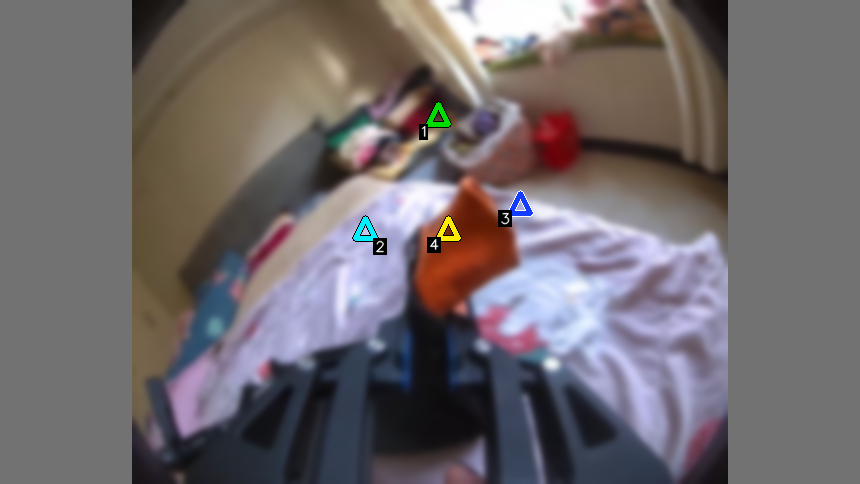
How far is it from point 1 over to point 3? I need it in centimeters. 147.9cm
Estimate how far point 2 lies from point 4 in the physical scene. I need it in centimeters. 48.3cm
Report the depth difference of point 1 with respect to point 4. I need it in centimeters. 137.6cm
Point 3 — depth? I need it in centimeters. 29.3cm
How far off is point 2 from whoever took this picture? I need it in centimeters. 55.1cm
